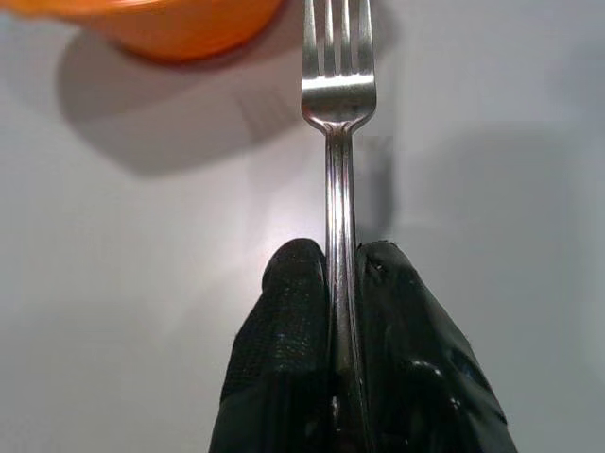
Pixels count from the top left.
Looking at the spot at pixel (253,45) and the spot at pixel (342,171), the one further back is the spot at pixel (253,45).
Of the fork at (338,142) and the spot at pixel (409,51), the one with the larger depth is the spot at pixel (409,51).
Along the camera's viewing axis, the spot at pixel (367,44) is 4.4 inches out.
The photo places the spot at pixel (299,218) at a depth of 5.9 inches.
